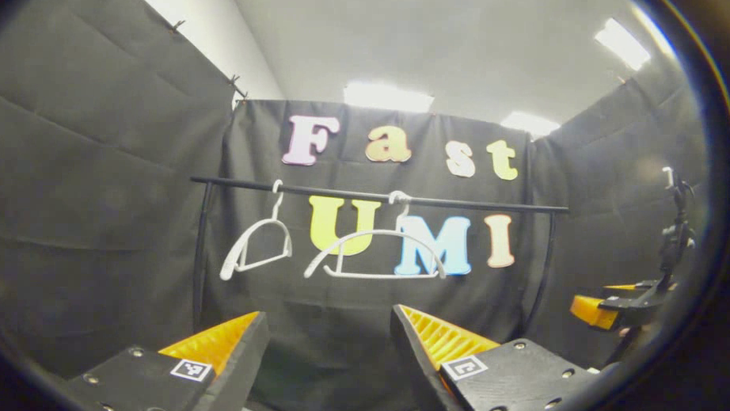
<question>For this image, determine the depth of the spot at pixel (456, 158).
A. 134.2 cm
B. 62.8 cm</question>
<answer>A</answer>
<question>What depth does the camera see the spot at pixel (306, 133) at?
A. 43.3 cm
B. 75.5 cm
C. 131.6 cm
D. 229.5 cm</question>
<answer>C</answer>
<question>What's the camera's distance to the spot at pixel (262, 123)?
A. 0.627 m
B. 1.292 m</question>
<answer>B</answer>
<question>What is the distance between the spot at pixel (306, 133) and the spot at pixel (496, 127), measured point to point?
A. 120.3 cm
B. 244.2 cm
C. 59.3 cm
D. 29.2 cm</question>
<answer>A</answer>
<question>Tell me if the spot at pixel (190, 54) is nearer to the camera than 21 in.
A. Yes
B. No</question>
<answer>B</answer>
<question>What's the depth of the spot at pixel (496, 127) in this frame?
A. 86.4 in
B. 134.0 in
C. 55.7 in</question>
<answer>C</answer>
